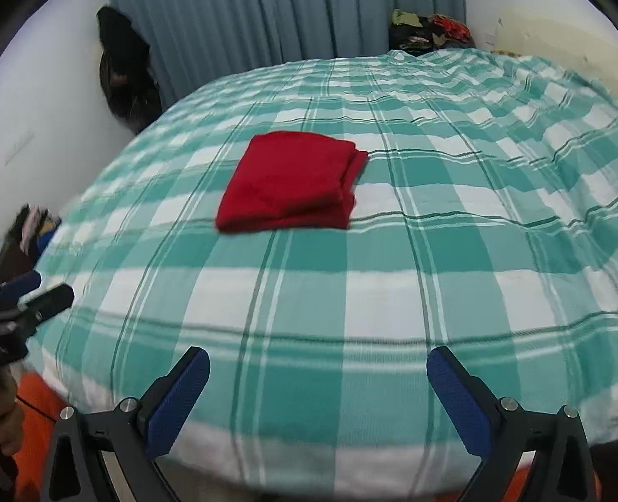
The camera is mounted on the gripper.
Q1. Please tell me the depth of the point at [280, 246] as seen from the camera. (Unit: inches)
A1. 12.0 in.

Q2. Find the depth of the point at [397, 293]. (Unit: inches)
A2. 9.6 in.

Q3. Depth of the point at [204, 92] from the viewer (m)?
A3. 1.123 m.

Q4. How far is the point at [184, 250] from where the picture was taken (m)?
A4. 0.326 m.

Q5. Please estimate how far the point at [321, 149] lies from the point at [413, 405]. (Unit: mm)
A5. 383 mm.

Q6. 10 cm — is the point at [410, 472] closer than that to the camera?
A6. No.

